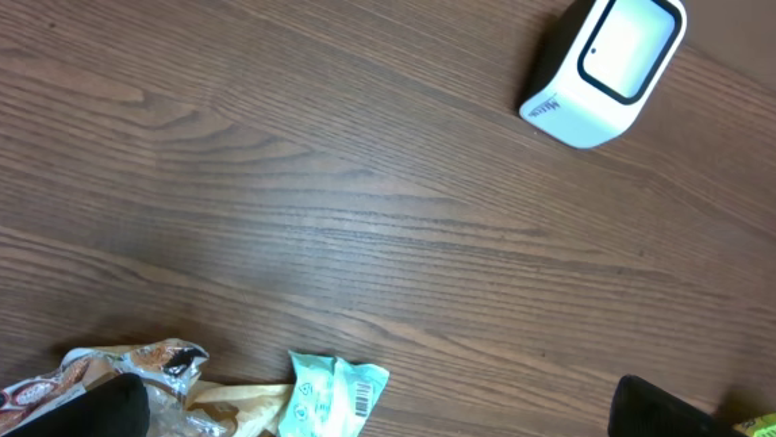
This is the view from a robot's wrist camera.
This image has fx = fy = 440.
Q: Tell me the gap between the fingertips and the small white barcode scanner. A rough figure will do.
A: roughly 15 in
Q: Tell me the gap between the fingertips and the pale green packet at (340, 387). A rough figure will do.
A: roughly 10 in
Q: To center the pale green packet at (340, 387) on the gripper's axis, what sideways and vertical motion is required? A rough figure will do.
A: left: 1 in and down: 7 in
